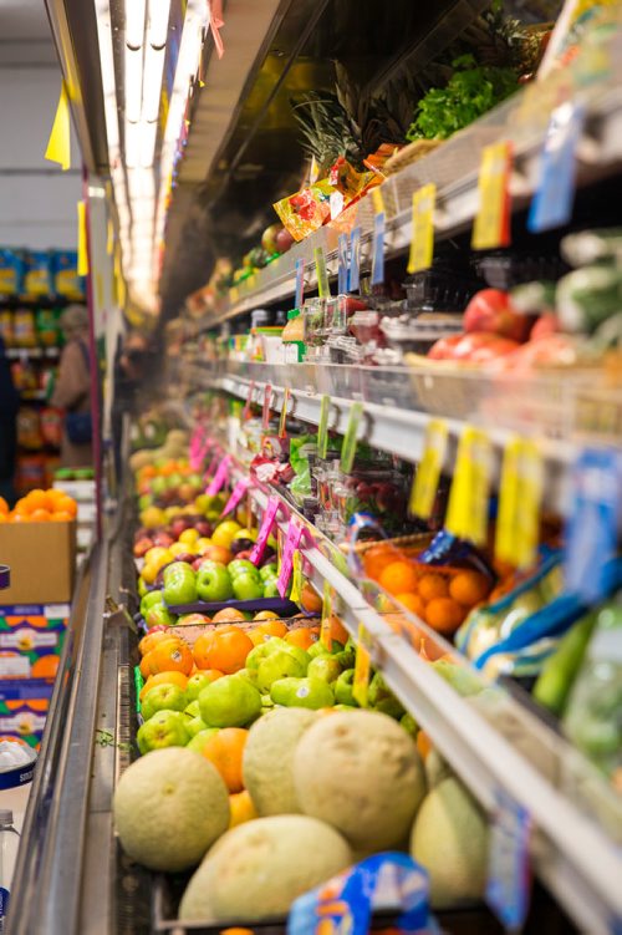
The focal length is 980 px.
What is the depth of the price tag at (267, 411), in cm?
310.9
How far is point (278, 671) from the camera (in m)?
2.303
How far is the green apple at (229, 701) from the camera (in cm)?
210.7
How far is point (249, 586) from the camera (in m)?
3.285
